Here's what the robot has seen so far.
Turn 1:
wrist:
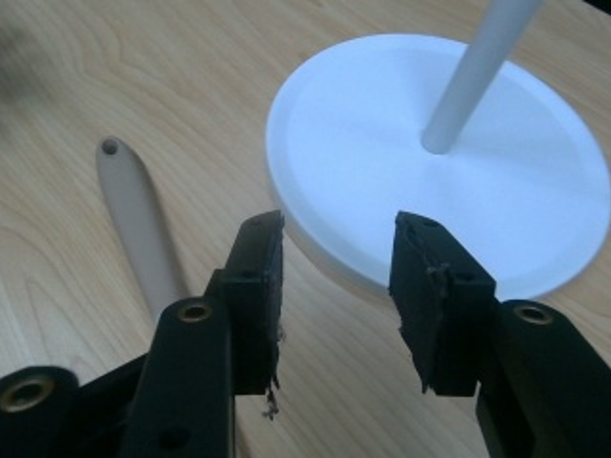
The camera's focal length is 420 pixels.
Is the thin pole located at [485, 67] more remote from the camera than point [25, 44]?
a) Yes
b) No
b

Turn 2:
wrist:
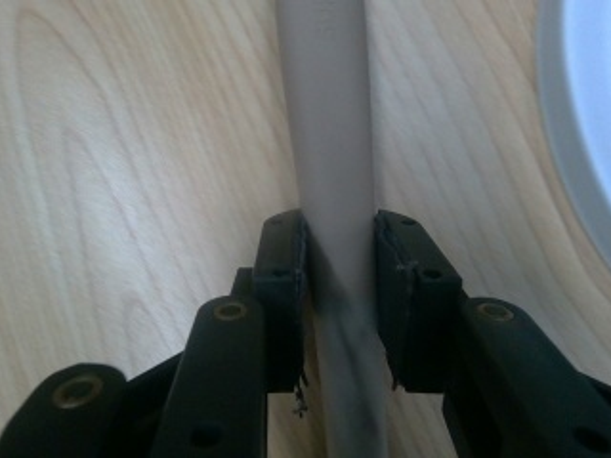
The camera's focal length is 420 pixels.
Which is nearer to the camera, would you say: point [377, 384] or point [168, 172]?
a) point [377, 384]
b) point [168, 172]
a

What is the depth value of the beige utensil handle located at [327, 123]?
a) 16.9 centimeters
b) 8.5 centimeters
b

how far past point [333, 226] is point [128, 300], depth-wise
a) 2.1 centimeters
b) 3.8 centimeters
a

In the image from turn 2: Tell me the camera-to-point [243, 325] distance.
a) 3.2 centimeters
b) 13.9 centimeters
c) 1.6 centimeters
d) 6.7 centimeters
d

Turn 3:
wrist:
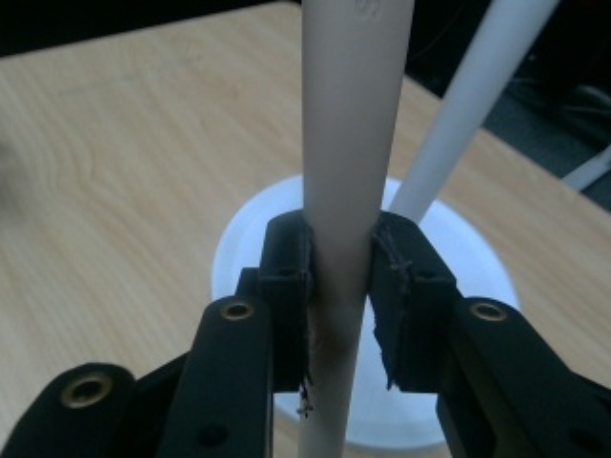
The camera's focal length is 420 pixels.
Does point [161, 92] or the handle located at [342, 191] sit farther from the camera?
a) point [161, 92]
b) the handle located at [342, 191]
a

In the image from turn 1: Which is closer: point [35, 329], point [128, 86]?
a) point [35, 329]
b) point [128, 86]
a

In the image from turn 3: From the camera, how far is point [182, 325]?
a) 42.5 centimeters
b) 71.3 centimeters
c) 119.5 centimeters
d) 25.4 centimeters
d

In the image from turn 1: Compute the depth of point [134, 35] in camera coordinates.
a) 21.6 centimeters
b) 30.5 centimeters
b

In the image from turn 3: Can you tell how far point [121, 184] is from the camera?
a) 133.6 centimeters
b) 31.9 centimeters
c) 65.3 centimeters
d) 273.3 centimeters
b

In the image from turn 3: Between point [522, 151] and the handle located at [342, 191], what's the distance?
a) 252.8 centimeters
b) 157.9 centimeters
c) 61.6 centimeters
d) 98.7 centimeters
b

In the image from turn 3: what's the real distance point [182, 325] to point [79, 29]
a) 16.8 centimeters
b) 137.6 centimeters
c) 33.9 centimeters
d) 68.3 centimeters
b

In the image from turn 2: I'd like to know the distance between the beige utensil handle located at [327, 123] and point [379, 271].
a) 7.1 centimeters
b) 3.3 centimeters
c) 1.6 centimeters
b

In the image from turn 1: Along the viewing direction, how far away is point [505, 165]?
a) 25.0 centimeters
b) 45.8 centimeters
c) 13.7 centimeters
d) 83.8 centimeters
a

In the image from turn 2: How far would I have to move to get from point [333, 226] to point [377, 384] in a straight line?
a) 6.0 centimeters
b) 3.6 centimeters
b

